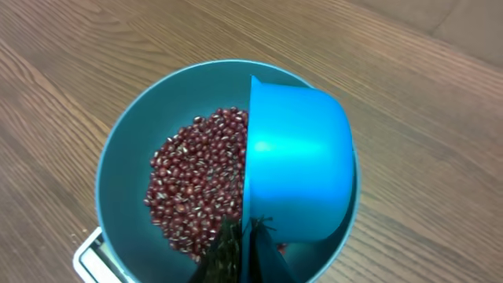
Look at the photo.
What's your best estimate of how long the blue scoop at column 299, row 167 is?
About 6.7 centimetres.
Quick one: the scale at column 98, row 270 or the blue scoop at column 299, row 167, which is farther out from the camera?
I'd go with the scale.
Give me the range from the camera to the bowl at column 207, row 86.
Maybe 21.3 centimetres.
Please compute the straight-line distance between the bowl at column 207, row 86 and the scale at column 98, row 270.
About 18.1 centimetres.
